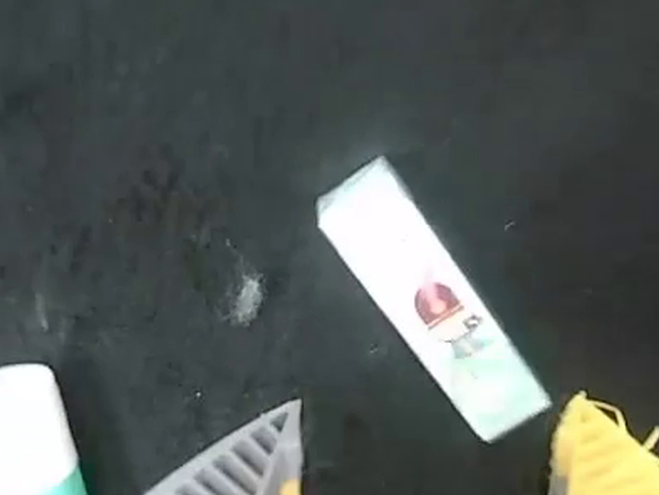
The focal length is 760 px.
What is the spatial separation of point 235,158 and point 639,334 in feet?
0.412

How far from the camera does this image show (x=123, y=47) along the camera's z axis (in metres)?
0.194

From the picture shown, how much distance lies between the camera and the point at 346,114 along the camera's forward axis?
0.655 ft

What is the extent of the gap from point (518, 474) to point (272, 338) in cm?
8.6

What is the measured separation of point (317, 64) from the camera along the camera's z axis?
197 millimetres

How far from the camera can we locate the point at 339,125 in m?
0.200

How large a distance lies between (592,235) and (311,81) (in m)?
0.089

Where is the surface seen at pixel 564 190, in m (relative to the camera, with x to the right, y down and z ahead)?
(0.065, -0.016, 0.206)

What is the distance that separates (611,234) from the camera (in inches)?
8.25

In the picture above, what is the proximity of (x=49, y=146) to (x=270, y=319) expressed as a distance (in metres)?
0.072

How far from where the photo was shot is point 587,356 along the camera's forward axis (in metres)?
0.216

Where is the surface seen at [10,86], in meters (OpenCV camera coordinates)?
(-0.078, -0.040, 0.195)

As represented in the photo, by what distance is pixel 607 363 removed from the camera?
0.711ft

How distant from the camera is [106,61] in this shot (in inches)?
7.65

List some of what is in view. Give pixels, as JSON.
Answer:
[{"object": "eraser", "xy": [433, 316]}]
